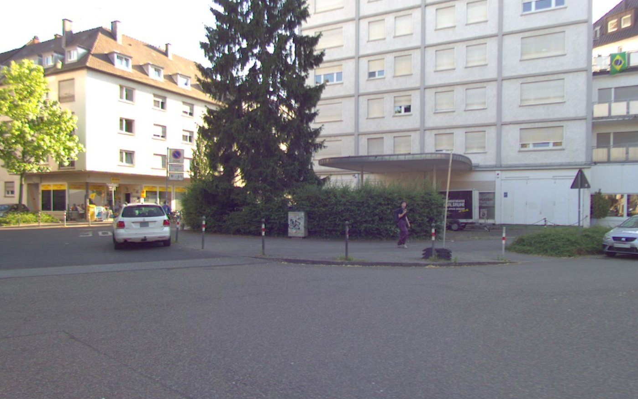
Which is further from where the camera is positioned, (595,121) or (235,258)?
(595,121)

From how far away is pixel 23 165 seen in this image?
34.1 meters

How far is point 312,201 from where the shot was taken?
63.3 feet

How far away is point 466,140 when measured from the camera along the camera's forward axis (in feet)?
103

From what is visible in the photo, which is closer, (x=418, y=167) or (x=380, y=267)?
(x=380, y=267)

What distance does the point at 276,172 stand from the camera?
64.5 feet

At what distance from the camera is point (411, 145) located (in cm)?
3326

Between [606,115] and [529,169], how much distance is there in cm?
612

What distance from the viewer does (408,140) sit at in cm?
3350

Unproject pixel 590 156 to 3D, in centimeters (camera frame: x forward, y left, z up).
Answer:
(2764, -1666, 259)

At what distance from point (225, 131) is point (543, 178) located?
20.5 meters

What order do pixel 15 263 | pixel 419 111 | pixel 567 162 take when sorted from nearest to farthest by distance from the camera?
pixel 15 263, pixel 567 162, pixel 419 111

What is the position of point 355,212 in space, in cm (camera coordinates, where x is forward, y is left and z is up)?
(1885, -152, -54)

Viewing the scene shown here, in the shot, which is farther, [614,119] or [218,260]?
[614,119]

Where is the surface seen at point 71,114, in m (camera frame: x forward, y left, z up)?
(34.72, 18.53, 6.16)

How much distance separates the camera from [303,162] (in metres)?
21.5

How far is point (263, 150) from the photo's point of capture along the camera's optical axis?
68.0 ft

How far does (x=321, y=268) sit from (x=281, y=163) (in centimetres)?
1139

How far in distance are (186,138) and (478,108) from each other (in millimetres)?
31530

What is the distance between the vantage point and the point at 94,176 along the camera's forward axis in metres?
38.5

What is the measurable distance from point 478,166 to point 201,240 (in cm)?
2073

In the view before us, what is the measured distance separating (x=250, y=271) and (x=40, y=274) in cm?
449

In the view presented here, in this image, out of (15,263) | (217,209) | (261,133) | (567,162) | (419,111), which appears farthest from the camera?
(419,111)
